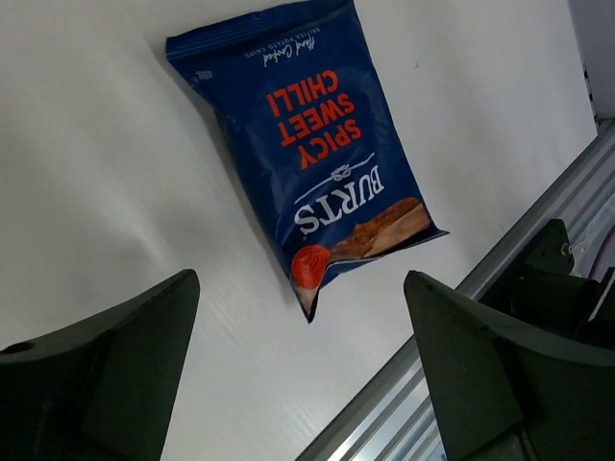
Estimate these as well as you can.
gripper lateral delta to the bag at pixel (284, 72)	left: 1.3 centimetres
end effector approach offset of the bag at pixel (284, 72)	12.5 centimetres
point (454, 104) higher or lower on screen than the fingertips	higher
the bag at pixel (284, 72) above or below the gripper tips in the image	above
